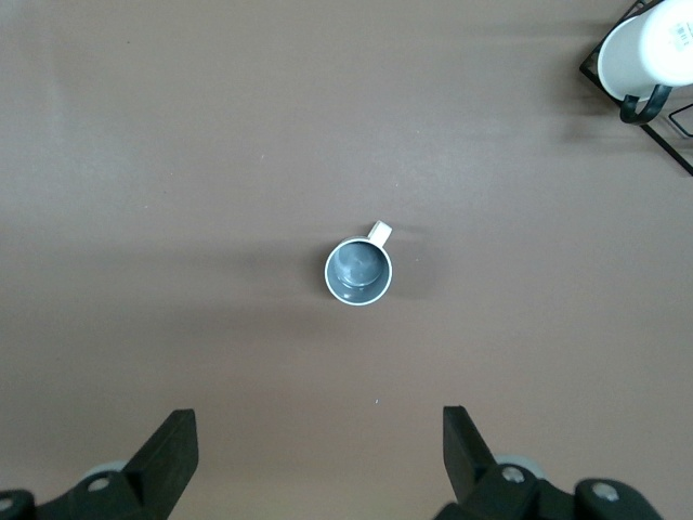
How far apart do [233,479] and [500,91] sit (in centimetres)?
71.8

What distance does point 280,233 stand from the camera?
2.024ft

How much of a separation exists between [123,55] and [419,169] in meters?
0.450

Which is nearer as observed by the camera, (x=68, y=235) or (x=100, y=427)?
(x=68, y=235)

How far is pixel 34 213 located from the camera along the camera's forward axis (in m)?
0.625

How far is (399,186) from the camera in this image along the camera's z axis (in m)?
0.602

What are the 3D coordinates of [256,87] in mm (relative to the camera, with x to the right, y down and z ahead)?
(-132, -247, 590)

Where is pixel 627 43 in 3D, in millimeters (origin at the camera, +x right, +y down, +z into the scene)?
(309, -242, 461)

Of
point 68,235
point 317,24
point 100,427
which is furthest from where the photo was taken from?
point 100,427

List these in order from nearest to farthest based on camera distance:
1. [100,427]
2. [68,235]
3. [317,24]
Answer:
[317,24]
[68,235]
[100,427]

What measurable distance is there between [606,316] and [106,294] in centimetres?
75.6

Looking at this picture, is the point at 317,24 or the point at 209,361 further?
the point at 209,361

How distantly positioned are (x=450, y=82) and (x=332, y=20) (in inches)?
7.26

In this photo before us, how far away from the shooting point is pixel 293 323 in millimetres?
635

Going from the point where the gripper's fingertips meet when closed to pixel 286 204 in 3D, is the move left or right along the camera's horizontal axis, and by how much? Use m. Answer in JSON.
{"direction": "left", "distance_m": 0.081}

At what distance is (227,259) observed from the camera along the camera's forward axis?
625 mm

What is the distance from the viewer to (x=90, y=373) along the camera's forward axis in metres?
0.658

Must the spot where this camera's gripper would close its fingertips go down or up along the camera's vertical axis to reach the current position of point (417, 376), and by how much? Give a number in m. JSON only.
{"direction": "down", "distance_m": 0.116}

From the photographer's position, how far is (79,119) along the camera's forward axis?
1.982 feet

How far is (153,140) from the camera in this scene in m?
0.605

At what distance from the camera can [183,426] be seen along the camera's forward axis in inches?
5.42

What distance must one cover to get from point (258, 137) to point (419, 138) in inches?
9.05

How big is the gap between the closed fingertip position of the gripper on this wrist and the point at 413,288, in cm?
47.0

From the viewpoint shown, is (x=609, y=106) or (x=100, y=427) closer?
(x=609, y=106)

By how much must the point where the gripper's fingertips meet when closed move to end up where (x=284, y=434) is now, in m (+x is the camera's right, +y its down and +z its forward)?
(-0.092, 0.214, 0.497)

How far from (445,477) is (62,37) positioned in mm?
869

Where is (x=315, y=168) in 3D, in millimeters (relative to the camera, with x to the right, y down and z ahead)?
(-48, -134, 602)
